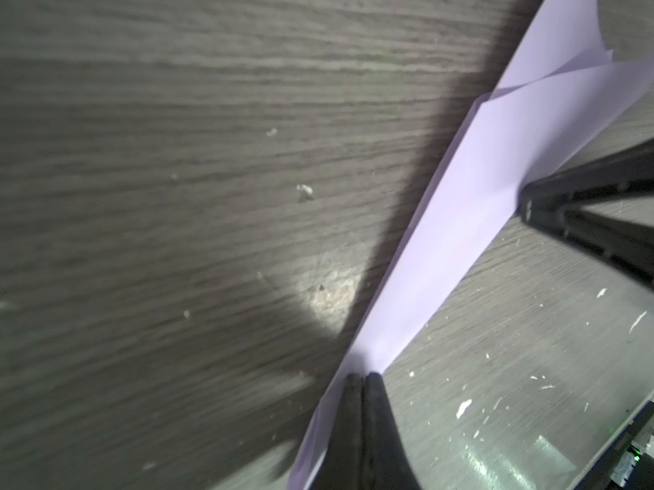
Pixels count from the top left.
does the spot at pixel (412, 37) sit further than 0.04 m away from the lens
Yep
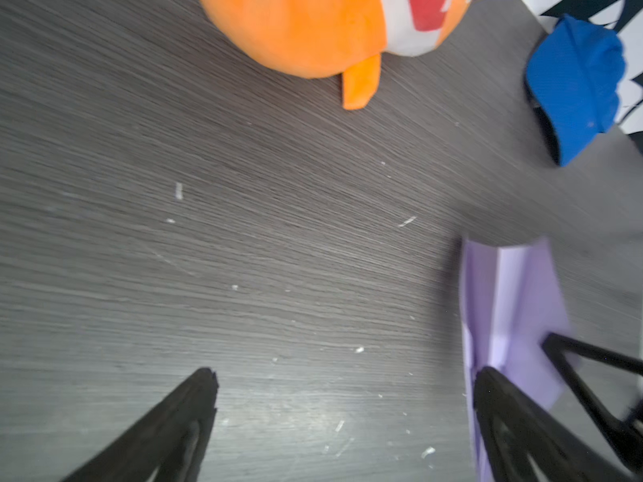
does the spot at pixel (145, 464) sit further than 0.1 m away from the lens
Nope
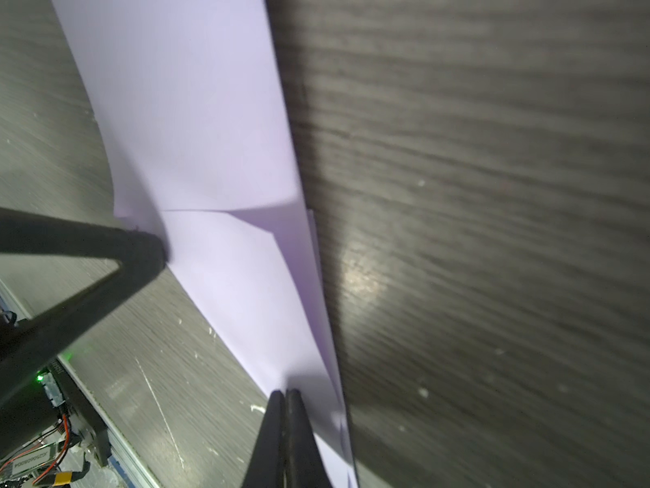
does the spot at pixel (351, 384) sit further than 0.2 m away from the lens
Nope
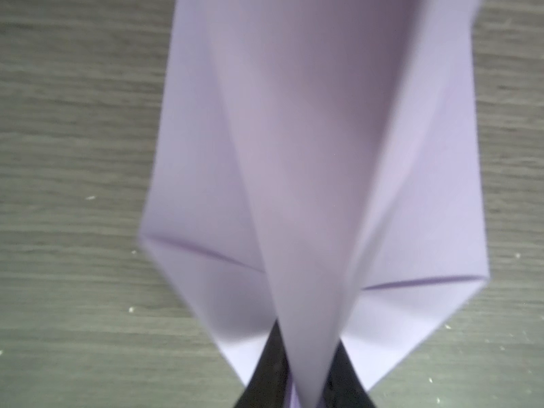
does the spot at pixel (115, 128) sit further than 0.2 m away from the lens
Nope
